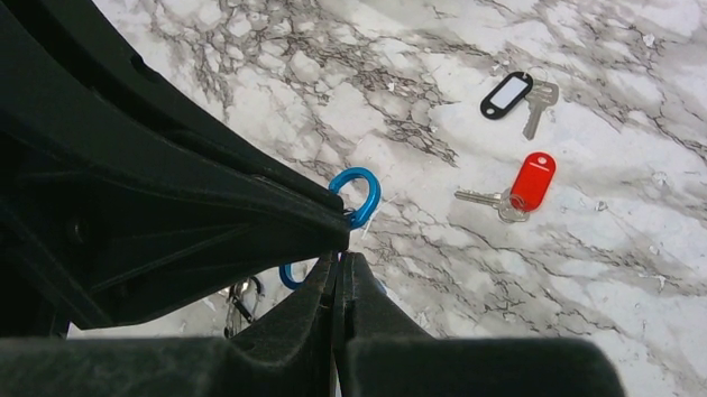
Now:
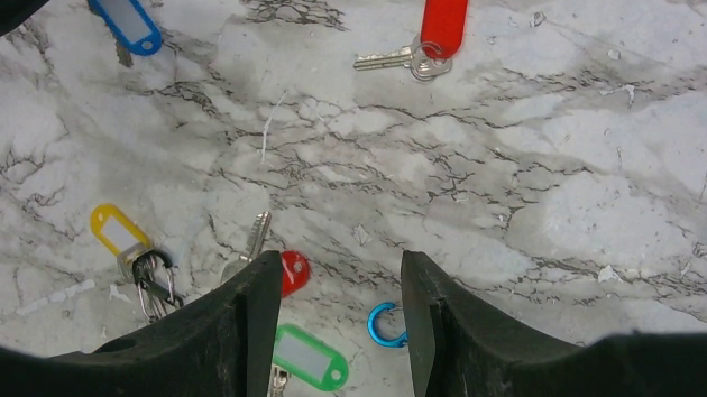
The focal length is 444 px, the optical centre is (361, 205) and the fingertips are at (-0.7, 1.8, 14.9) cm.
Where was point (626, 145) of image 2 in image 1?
[651, 320]
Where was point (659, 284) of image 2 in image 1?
out of view
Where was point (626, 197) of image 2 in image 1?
[643, 362]
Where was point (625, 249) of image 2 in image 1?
out of view
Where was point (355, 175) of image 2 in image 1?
[431, 273]
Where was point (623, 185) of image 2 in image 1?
[642, 351]
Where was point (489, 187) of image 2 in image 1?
[534, 317]
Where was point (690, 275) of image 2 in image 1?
out of view
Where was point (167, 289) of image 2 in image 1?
[249, 311]
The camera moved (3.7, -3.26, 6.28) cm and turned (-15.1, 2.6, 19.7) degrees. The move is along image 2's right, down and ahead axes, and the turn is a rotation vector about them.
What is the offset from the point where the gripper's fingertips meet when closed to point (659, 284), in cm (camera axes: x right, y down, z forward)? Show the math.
Match in image 1: out of view, so can't triangulate
Depth by eye: about 20.7 cm
Right of the camera: about 14.1 cm
Down from the camera: about 3.8 cm
Offset = (right, down, depth) - fingertips = (14.1, 3.8, 20.7) - (-0.7, 1.8, 14.9) = (14.8, 2.0, 5.8) cm
Between the fingers? no
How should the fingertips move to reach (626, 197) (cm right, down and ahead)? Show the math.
Match in image 1: (643, 362)
Lens distortion: small
Without the rotation = (643, 362) rotated by (15.1, -2.6, -19.7) degrees = (623, 145)
Disparity in y = 145 - 197 = -52 px
Pixels from centre = 145 - 205 = -60 px
Depth = (focal length * move down - pixels from centre * move ahead) / disparity = (444 * (-3.26) - (-60) * 6.28) / (-52) = (-1447.44 - (-376.8)) / (-52) = -1070.64 / (-52) = 20.6 cm
Right of the camera: about 12.5 cm
Down from the camera: about -0.3 cm
Offset = (right, down, depth) - fingertips = (12.5, -0.3, 20.6) - (-0.7, 1.8, 14.9) = (13.2, -2.1, 5.7) cm
Between the fingers? no
